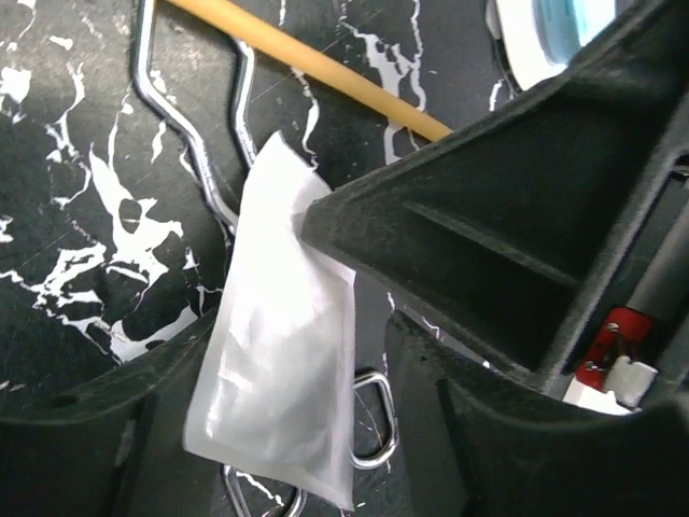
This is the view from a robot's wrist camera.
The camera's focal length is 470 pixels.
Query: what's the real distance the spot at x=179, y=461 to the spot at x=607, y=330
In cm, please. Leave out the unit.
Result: 9.3
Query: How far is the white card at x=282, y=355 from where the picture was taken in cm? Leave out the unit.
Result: 13.8
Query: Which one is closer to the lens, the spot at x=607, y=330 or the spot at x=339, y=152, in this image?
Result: spot at x=607, y=330
